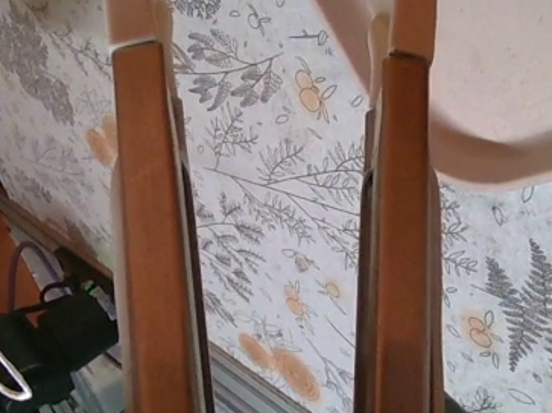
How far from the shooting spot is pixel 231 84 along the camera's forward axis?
255mm

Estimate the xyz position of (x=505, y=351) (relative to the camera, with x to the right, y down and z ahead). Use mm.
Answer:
(83, 52, 212)

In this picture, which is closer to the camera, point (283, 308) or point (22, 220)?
point (283, 308)

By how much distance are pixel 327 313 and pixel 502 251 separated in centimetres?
11.9

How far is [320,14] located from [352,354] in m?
0.178

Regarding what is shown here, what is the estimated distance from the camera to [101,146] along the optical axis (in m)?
0.408

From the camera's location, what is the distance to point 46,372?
49.2 cm

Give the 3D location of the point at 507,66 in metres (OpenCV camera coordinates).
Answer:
(0.060, -0.036, 0.154)

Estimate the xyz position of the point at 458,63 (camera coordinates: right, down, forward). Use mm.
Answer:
(50, -40, 164)

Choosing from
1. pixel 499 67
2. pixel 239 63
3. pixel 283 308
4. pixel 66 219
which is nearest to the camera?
pixel 499 67

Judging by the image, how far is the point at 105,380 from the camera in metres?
0.820

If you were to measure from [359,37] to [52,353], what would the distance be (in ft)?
1.411

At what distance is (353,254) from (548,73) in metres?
0.123

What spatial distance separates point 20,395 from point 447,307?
0.384 metres

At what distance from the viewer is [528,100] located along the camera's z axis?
154 mm

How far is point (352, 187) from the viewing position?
23.0 centimetres

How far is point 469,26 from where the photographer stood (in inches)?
6.17

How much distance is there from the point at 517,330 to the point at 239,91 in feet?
0.473

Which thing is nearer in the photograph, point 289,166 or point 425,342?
point 425,342

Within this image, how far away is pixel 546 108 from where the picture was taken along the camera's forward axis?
0.497ft

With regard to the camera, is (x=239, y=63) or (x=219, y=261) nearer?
(x=239, y=63)

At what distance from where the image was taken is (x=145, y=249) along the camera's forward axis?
7.3 centimetres

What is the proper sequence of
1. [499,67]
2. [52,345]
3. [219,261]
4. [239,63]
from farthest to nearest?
1. [52,345]
2. [219,261]
3. [239,63]
4. [499,67]
